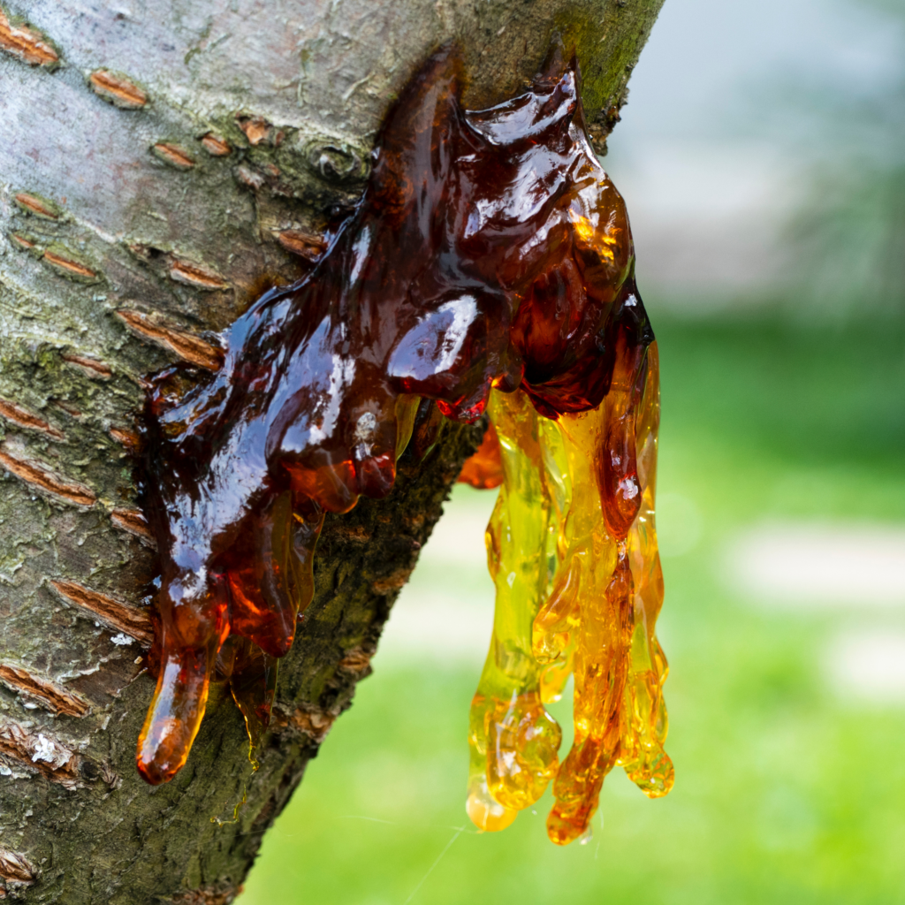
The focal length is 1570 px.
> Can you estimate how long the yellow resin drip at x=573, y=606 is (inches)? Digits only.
2.4
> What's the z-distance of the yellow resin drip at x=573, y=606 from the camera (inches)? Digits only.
7.4
